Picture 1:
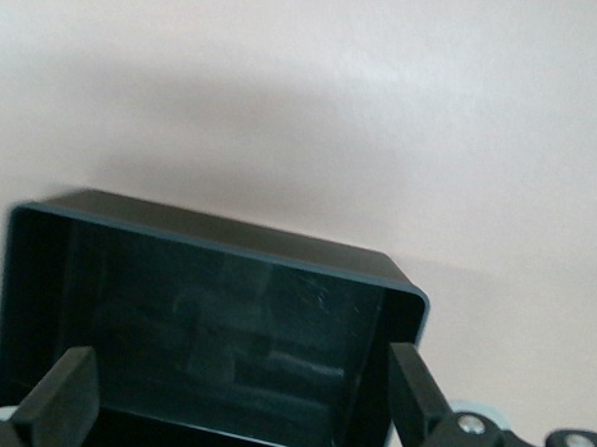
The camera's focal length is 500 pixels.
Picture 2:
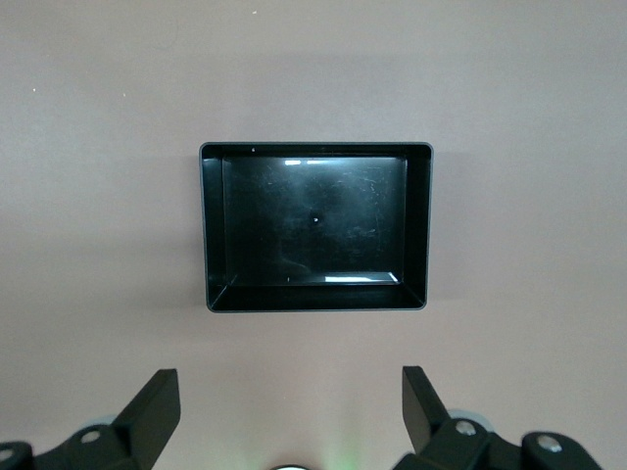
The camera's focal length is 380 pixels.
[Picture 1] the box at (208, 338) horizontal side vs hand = left
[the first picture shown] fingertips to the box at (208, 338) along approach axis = 11.4 inches
